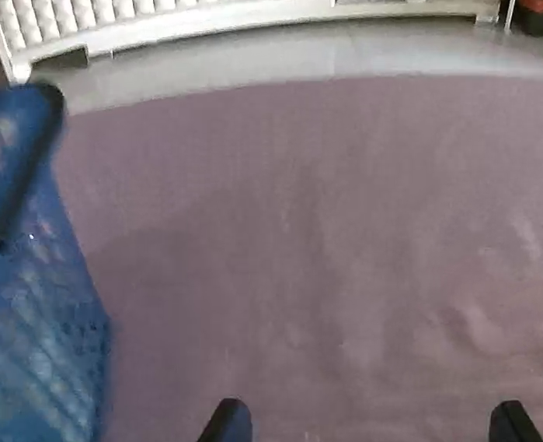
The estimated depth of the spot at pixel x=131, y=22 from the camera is 136 centimeters.
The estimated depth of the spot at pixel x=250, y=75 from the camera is 126 centimeters.
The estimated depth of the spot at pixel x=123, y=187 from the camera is 31 centimeters.
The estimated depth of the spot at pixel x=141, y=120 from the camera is 37 centimeters.
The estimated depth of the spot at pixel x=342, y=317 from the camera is 23 centimeters.
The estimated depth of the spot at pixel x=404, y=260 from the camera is 25 centimeters.
